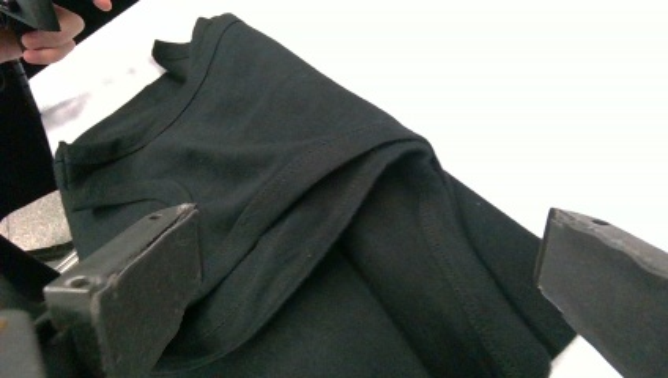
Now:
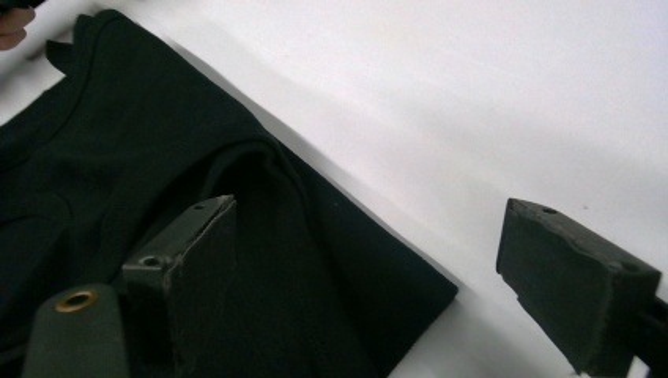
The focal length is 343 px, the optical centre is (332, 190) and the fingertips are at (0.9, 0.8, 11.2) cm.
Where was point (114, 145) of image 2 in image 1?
[238, 137]
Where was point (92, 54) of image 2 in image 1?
[213, 52]
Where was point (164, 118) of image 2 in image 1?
[294, 114]
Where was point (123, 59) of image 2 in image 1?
[244, 57]
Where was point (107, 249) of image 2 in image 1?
[239, 233]
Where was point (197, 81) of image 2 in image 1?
[328, 82]
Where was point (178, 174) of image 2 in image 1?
[332, 164]
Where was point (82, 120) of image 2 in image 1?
[200, 113]
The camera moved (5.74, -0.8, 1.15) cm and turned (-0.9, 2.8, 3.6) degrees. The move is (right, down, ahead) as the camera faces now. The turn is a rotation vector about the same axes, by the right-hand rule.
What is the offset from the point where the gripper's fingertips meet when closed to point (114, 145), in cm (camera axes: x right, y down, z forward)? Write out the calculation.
In image 1: (238, 137)
Lens distortion: small
Without the rotation = (238, 137) rotated by (0.9, -2.8, -3.6) degrees = (216, 137)
Parallax in x = 216 - 114 = 102 px
Pixels from centre = 216 - 332 = -116 px
Depth = (focal length * move right - pixels from centre * move ahead) / parallax = (343 * 5.74 - (-116) * 1.15) / 102 = (1968.82 - (-133.4)) / 102 = 2102.22 / 102 = 20.6 cm
Right of the camera ~ -13.3 cm
Down from the camera ~ -2.7 cm
Offset = (right, down, depth) - fingertips = (-13.3, -2.7, 20.6) - (0.9, 0.8, 11.2) = (-14.2, -3.5, 9.4) cm
Between the fingers? no
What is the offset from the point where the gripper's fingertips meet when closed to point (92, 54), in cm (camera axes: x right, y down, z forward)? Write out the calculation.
In image 1: (213, 52)
Lens distortion: small
Without the rotation = (213, 52) rotated by (0.9, -2.8, -3.6) degrees = (184, 51)
Parallax in x = 184 - 92 = 92 px
Pixels from centre = 184 - 332 = -148 px
Depth = (focal length * move right - pixels from centre * move ahead) / parallax = (343 * 5.74 - (-148) * 1.15) / 92 = (1968.82 - (-170.2)) / 92 = 2139.02 / 92 = 23.3 cm
Right of the camera ~ -16.5 cm
Down from the camera ~ -9.4 cm
Offset = (right, down, depth) - fingertips = (-16.5, -9.4, 23.3) - (0.9, 0.8, 11.2) = (-17.4, -10.2, 12.1) cm
Between the fingers? no
